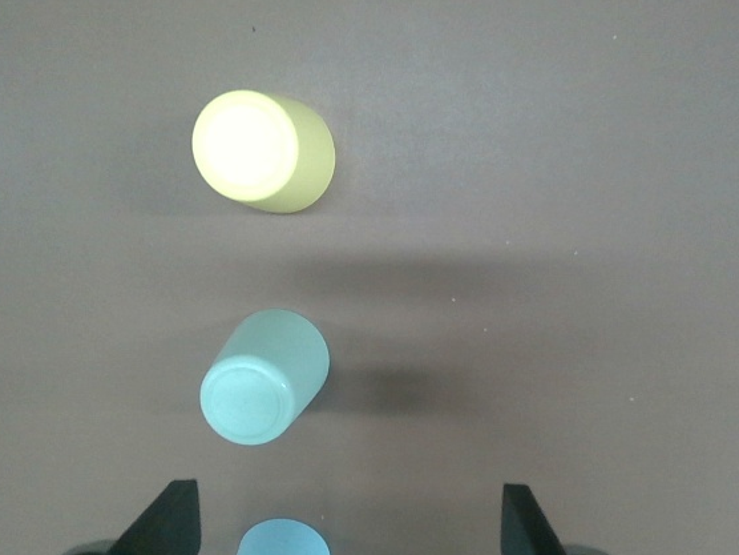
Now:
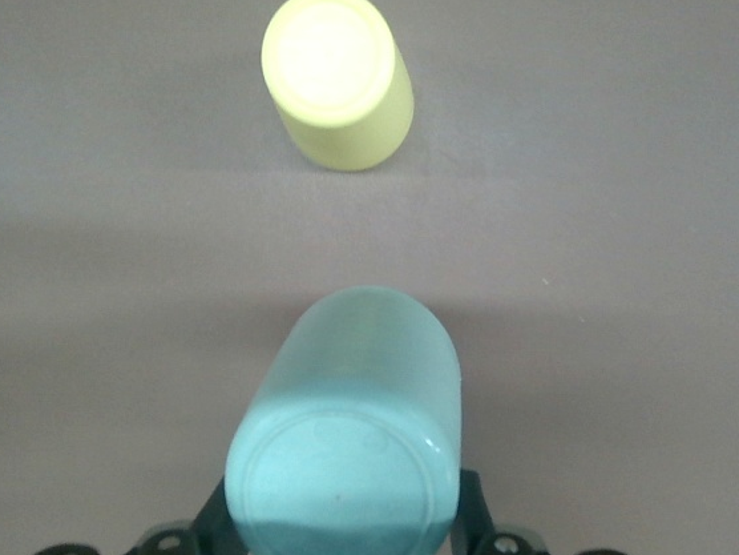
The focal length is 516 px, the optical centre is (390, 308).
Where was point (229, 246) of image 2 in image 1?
[188, 278]
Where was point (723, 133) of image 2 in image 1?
[598, 172]
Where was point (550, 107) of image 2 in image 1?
[451, 153]
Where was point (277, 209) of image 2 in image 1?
[226, 246]
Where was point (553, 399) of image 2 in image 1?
[465, 395]
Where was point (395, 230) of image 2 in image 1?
[326, 261]
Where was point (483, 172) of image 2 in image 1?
[396, 210]
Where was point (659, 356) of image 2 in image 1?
[552, 357]
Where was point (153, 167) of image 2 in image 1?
[120, 213]
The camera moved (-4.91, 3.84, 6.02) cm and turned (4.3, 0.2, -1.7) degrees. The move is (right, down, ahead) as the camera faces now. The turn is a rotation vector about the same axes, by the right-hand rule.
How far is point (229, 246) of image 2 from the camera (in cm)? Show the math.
Match in image 1: (188, 278)
Lens distortion: small
With the camera's turn undone = (188, 278) rotated by (-4.3, -0.2, 1.7) degrees = (187, 311)
Disparity in y = 311 - 246 = 65 px
Pixels from centre = 311 - 308 = 3 px
Depth = (focal length * move down - pixels from centre * move ahead) / disparity = (516 * 3.84 - 3 * 6.02) / 65 = (1981.44 - 18.06) / 65 = 1963.38 / 65 = 30.2 cm
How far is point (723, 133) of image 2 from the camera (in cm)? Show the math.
Match in image 1: (598, 172)
Lens distortion: small
With the camera's turn undone = (598, 172) rotated by (-4.3, -0.2, 1.7) degrees = (596, 219)
Disparity in x = 596 - 723 = -127 px
Pixels from centre = 596 - 390 = 206 px
Depth = (focal length * move right - pixels from centre * move ahead) / disparity = (516 * (-4.91) - 206 * 6.02) / (-127) = (-2533.56 - 1240.12) / (-127) = -3773.68 / (-127) = 29.7 cm
